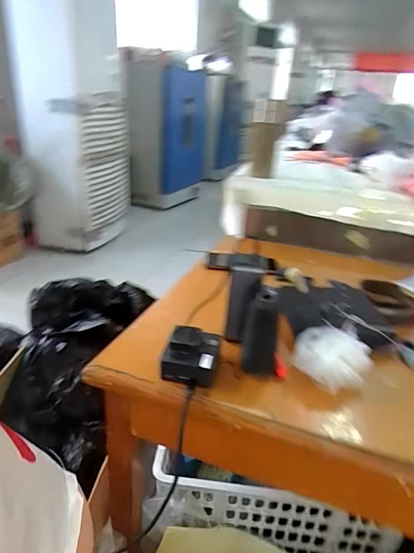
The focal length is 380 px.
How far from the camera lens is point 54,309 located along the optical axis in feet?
3.41

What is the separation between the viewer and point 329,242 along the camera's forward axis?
1.02 metres

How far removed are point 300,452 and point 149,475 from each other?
0.41 metres

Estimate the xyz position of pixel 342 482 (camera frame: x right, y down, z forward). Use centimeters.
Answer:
(15.9, 24.1, 44.7)

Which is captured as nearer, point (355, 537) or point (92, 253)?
point (355, 537)

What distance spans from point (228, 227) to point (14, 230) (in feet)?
4.77

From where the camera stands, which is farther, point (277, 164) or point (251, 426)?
point (277, 164)

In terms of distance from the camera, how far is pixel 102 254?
2184 mm

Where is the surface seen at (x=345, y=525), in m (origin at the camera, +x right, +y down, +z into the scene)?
(0.260, 0.469, 0.719)

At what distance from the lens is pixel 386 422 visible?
46.2cm

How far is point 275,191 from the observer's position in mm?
985

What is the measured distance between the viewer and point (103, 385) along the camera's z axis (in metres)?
0.51

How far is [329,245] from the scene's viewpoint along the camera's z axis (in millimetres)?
1024

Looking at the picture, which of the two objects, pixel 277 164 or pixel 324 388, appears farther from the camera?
pixel 277 164

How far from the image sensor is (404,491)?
40.8cm

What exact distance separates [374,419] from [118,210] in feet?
6.67

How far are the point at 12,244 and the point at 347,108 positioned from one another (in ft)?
5.75

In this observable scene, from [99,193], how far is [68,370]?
1.39 metres

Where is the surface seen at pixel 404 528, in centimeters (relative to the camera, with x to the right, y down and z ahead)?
(23.1, 29.6, 44.7)

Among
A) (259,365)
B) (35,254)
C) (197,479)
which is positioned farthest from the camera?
(35,254)

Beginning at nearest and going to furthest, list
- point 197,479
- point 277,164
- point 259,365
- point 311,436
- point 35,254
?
point 311,436 < point 259,365 < point 197,479 < point 277,164 < point 35,254

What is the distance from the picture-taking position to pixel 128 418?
1.778ft

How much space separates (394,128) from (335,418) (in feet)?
4.50
